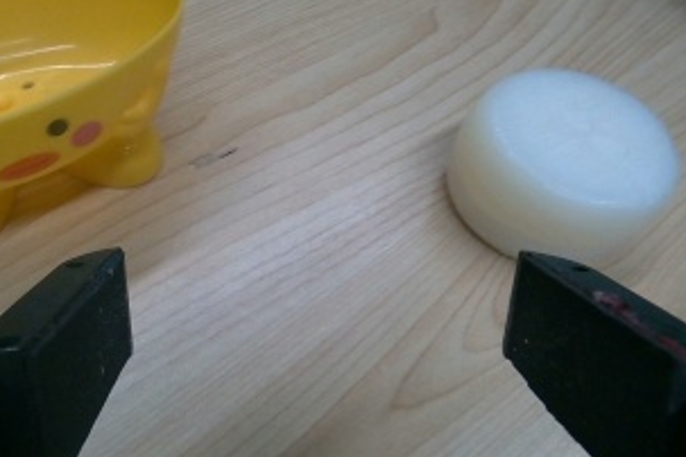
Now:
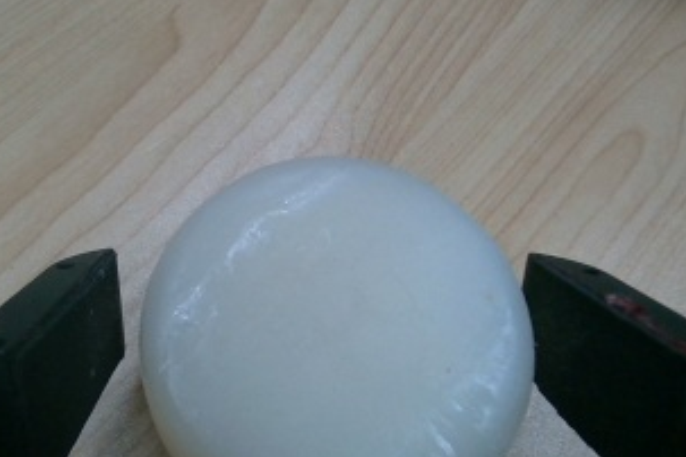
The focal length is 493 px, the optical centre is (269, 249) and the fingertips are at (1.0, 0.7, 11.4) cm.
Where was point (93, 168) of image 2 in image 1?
[388, 79]
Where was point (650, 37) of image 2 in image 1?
out of view
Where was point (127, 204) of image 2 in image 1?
[410, 101]
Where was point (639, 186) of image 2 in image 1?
out of view
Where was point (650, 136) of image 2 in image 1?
out of view
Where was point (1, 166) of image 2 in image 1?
[332, 67]
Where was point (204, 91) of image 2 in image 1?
[454, 54]
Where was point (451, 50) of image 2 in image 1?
[611, 64]
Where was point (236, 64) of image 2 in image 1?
[474, 44]
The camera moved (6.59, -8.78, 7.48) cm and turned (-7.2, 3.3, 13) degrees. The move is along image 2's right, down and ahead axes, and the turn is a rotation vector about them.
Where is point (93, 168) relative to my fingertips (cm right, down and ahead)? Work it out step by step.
Same point in image 1: (388, 79)
Lens distortion: small
With the camera's turn undone = (388, 79) rotated by (7.2, -3.3, -13) degrees = (314, -12)
Parallax in x = 314 - 93 = 221 px
Pixels from centre = 314 - 269 = 45 px
Depth = (focal length * move right - pixels from centre * move ahead) / parallax = (493 * 6.59 - 45 * 7.48) / 221 = (3248.87 - 336.6) / 221 = 2912.27 / 221 = 13.2 cm
Right of the camera = (x - centre x) * depth / focal length = (93 - 269) * 13.2 / 493 = -4.7 cm
Down from the camera = (y - centre y) * depth / focal length = (168 - 249) * 13.2 / 493 = -2.2 cm
From the fingertips = (right, down, depth) - fingertips = (-4.7, -2.2, 13.2) - (1.0, 0.7, 11.4) = (-5.7, -2.9, 1.8) cm
Would closing now pinch that exact spot? no
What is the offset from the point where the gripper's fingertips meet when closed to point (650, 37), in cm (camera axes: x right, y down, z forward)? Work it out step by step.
Same point in image 1: out of view, so can't triangulate
Estimated depth ~ 15.0 cm
Right of the camera = (x - centre x) * depth / focal length = (650 - 269) * 15.0 / 493 = 11.6 cm
Down from the camera = (y - centre y) * depth / focal length = (37 - 249) * 15.0 / 493 = -6.5 cm
From the fingertips = (right, down, depth) - fingertips = (11.6, -6.5, 15.0) - (1.0, 0.7, 11.4) = (10.6, -7.2, 3.6) cm
Would closing now pinch that exact spot? no
